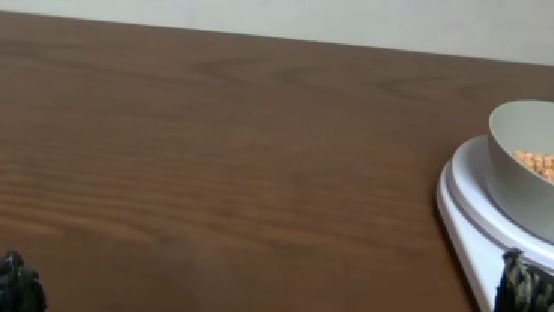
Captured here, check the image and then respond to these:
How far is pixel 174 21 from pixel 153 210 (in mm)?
326

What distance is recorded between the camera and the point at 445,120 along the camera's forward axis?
0.485 m

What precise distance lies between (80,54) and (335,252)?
1.147 ft

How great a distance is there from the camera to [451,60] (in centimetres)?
60.8

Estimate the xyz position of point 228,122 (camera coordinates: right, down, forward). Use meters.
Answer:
(-0.043, -0.031, 0.436)

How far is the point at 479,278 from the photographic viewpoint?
0.295m

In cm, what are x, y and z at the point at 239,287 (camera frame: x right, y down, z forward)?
(-2.2, 7.7, 29.5)

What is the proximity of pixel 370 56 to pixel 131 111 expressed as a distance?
0.303 metres

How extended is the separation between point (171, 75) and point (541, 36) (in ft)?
1.535

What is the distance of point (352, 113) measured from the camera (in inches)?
18.67

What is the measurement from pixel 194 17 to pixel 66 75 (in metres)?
0.182

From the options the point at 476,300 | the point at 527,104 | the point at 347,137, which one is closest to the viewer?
the point at 476,300

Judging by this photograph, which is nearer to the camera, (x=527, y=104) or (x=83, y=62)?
(x=527, y=104)

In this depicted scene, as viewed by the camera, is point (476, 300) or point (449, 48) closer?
point (476, 300)

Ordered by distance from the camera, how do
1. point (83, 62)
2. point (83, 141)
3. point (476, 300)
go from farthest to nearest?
point (83, 62)
point (83, 141)
point (476, 300)

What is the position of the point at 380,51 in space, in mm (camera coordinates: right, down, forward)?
(130, -131, 604)

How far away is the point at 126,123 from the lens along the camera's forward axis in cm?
41.5

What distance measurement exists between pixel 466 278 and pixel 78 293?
0.238 metres

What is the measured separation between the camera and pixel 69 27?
555mm

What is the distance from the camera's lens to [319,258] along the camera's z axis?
0.320 meters

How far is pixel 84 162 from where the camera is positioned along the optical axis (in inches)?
14.53

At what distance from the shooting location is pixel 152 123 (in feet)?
1.378

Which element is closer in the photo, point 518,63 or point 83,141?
point 83,141
